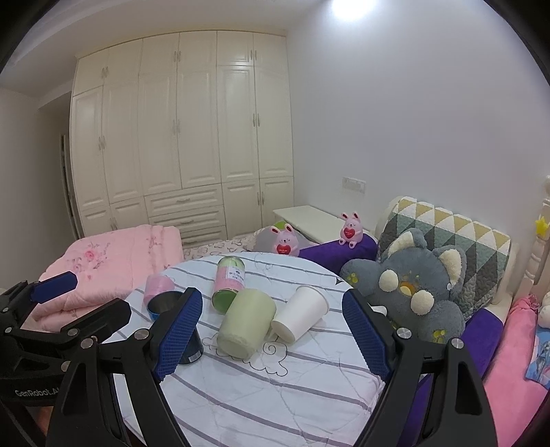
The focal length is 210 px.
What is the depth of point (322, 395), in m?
0.224
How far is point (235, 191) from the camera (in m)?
2.120
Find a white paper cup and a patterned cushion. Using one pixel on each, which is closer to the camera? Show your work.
White paper cup: pixel (306, 306), depth ≈ 33.5 cm
Patterned cushion: pixel (432, 219), depth ≈ 75.9 cm
Depths: 33.5 < 75.9
Closer: white paper cup
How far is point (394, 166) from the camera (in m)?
1.059
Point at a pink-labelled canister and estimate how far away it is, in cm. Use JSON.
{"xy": [230, 273], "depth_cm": 42.7}
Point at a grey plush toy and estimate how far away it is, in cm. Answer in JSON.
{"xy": [417, 283], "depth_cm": 64.4}
